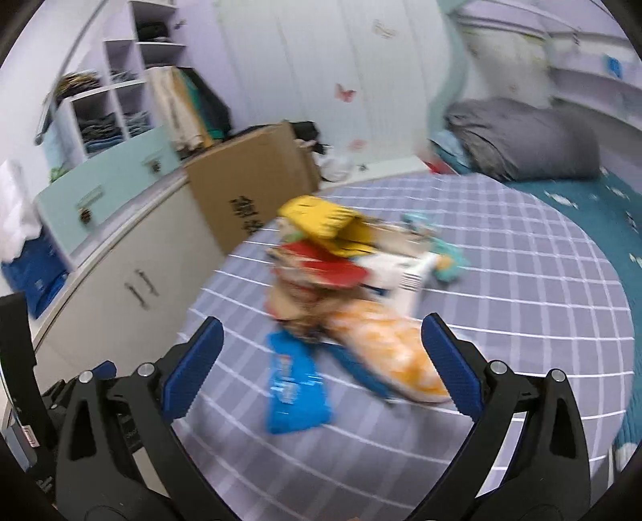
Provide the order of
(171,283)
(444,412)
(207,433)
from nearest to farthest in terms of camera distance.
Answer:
(444,412)
(207,433)
(171,283)

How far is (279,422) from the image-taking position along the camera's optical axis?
0.154m

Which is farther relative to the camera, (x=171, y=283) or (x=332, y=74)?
(x=332, y=74)

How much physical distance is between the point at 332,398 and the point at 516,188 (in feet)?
3.647

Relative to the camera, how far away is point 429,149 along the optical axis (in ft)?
4.832

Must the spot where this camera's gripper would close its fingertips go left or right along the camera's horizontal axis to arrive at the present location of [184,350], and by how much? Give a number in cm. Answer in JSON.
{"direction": "left", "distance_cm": 5.3}

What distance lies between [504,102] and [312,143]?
127.4 cm

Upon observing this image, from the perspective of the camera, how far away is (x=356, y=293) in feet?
0.615

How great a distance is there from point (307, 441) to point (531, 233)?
34.2cm

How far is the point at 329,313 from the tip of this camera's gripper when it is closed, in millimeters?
53

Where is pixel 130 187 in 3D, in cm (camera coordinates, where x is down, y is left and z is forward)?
(-24.6, 77.5, 76.1)

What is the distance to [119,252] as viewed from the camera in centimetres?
61.8

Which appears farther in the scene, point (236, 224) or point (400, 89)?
point (400, 89)

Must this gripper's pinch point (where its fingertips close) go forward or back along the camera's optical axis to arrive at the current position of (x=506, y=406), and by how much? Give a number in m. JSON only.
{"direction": "back", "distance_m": 0.084}

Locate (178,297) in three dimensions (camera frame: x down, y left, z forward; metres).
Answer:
(0.199, 0.577, 0.862)

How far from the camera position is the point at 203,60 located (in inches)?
44.28

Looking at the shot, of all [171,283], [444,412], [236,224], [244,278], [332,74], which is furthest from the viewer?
[332,74]

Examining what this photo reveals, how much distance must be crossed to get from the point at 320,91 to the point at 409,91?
1.831 feet

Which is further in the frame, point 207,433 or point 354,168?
point 354,168

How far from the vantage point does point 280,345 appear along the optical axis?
0.213m

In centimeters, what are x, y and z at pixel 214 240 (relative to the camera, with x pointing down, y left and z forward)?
(-3.9, 53.8, 116.0)

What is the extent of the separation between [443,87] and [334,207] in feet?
5.129

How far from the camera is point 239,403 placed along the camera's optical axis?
0.180 metres

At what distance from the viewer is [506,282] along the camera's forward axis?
0.665 ft

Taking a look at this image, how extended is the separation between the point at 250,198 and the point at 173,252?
15.71 inches

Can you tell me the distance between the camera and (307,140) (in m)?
1.346

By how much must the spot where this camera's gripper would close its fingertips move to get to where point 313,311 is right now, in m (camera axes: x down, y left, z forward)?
(0.011, 0.008, 0.052)
